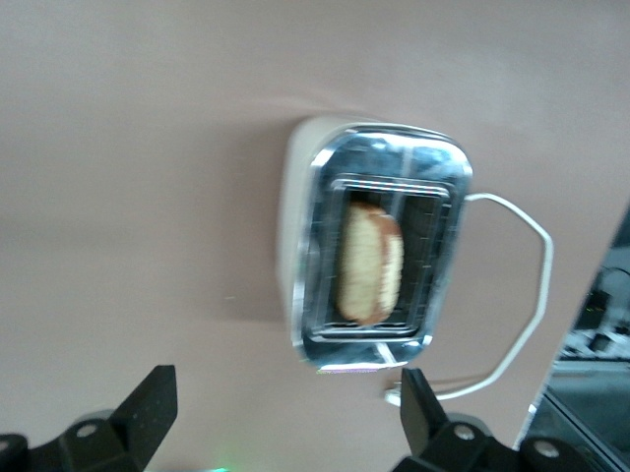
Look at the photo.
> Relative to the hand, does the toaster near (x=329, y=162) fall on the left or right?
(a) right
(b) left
a
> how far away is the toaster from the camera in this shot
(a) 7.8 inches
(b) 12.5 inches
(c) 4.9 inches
b
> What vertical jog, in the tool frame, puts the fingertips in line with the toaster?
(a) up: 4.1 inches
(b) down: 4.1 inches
a
